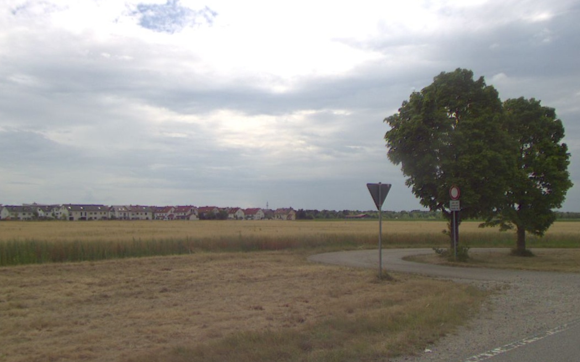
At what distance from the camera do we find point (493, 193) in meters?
26.1

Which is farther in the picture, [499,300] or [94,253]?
[94,253]

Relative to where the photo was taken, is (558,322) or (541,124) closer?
(558,322)

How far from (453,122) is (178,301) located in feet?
57.6

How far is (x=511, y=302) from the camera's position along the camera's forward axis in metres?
11.2

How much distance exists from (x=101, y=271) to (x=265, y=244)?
50.2ft

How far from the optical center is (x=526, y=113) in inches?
1189

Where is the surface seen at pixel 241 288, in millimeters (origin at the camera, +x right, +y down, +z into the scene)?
(-1164, 2454, 12820)

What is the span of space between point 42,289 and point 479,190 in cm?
2196

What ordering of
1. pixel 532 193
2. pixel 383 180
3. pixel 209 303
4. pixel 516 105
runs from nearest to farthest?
pixel 209 303
pixel 383 180
pixel 532 193
pixel 516 105

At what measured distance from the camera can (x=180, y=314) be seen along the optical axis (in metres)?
8.98

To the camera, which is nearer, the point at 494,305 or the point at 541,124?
the point at 494,305

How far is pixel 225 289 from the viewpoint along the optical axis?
1264 cm

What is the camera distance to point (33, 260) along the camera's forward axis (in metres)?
19.4

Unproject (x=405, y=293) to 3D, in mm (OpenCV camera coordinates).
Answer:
(2543, 2429, 12374)

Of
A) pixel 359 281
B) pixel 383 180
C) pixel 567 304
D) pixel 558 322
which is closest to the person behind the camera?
pixel 558 322

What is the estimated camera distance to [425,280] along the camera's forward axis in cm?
1518

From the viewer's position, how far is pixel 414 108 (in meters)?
25.0

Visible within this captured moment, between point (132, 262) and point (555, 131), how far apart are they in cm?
2393

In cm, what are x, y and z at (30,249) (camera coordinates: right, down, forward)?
(-967, 243, 1945)

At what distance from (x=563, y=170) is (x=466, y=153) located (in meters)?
7.21

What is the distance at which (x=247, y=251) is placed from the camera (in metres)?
26.8

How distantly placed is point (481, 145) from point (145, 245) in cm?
1546
